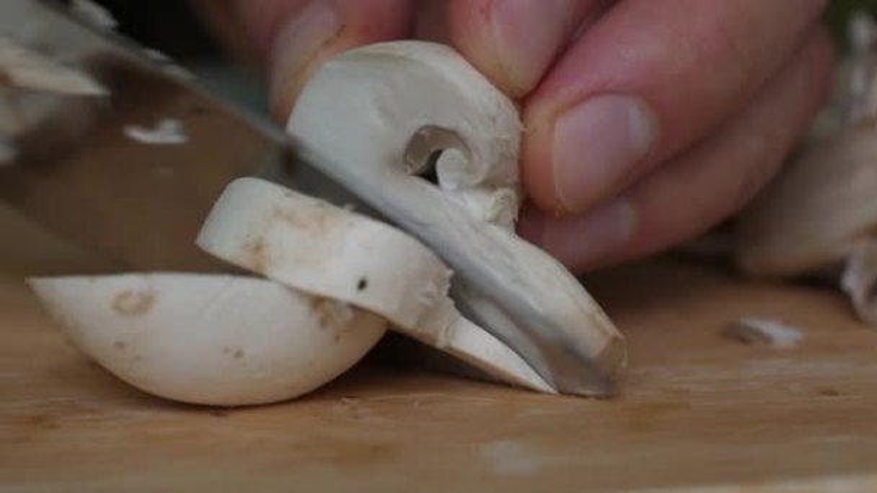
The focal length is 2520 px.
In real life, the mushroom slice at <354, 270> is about 1.5 inches long.
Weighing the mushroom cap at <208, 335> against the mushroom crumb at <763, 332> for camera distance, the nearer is the mushroom cap.
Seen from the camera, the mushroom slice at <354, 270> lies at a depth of 9.9 inches.
